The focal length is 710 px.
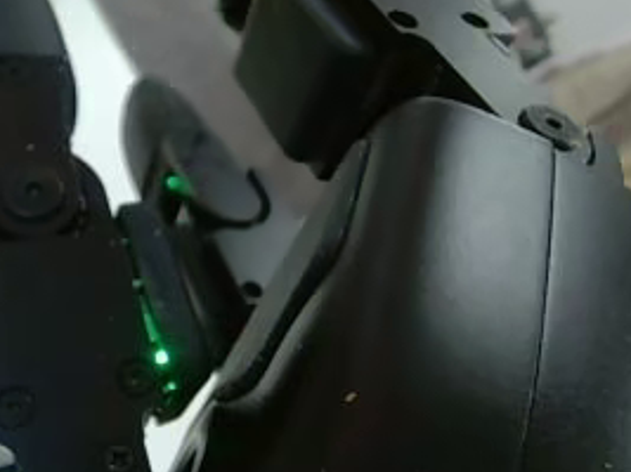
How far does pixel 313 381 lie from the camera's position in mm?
63

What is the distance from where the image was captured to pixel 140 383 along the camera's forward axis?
0.239 ft

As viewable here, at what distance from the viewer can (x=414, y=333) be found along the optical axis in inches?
2.54

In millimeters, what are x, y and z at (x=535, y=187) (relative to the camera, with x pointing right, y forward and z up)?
(22, 79, 5)

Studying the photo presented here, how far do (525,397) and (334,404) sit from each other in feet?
0.06

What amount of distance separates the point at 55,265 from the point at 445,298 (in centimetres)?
4.1

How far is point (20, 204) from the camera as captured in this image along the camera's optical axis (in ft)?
0.25

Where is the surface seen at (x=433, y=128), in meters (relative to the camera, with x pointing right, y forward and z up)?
(0.012, 0.078, 0.011)

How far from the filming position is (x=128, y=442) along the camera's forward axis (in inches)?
2.77

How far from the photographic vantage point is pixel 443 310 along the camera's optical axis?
0.218 ft

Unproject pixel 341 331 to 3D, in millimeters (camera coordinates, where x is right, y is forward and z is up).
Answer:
(2, 65, -9)

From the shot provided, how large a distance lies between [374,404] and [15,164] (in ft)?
0.16

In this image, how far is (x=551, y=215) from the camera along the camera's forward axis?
0.08 metres

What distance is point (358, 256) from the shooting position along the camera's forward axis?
2.74 inches

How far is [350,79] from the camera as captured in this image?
0.10m

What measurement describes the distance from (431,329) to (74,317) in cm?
3.7
